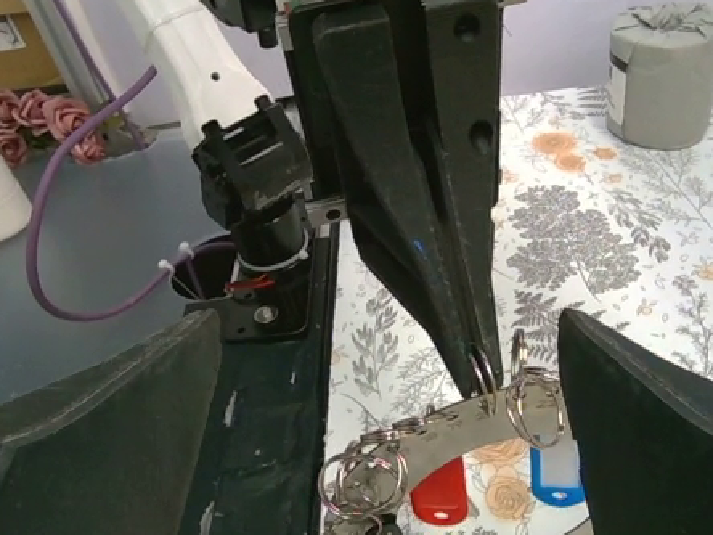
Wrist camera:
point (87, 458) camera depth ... 3.5 inches
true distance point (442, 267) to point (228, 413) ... 12.4 inches
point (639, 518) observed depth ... 3.8 inches
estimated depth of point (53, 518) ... 3.1 inches
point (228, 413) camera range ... 18.3 inches
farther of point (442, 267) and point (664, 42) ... Point (664, 42)
